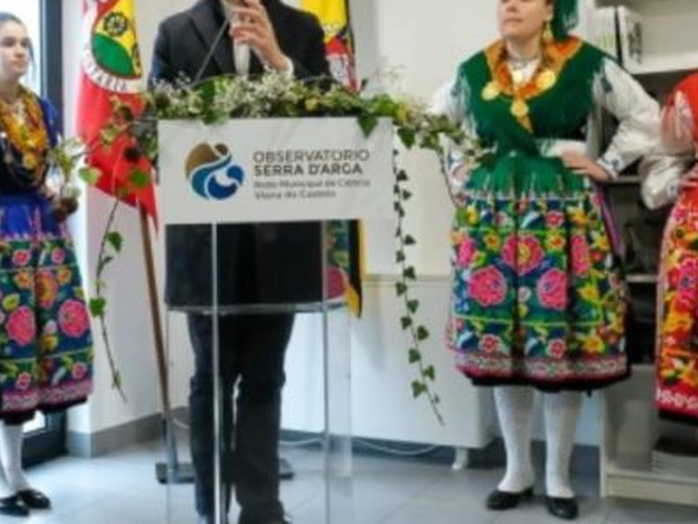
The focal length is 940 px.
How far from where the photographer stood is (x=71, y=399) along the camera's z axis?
109 inches

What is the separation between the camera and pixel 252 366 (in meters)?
2.01

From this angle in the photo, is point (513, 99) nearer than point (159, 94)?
No

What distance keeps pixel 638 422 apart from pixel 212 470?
1.92 metres

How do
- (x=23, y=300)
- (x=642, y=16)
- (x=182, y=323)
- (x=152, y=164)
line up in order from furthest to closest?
(x=642, y=16) > (x=23, y=300) > (x=182, y=323) > (x=152, y=164)

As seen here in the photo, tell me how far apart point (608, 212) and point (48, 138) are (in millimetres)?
1706

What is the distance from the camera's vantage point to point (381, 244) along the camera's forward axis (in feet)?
12.0

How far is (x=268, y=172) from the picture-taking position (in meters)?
1.77

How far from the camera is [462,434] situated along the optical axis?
3.32 meters

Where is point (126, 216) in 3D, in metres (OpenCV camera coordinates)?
(-0.88, -0.18, 3.65)

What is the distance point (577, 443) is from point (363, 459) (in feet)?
2.45

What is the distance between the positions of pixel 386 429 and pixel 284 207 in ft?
5.85

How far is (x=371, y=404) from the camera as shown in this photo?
340cm

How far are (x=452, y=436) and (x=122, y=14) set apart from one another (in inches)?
74.2

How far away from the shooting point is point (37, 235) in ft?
8.88

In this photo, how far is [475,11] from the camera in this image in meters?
3.53

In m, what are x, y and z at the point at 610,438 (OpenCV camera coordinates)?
(0.80, 0.54, 3.11)

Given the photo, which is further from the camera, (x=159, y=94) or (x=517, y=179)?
(x=517, y=179)

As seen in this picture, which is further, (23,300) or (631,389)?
(631,389)

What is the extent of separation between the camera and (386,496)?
304 cm

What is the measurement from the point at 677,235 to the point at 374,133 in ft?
4.03

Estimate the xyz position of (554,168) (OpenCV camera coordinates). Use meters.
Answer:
(0.58, -0.27, 2.81)

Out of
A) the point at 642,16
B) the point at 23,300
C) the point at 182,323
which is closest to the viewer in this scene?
the point at 182,323
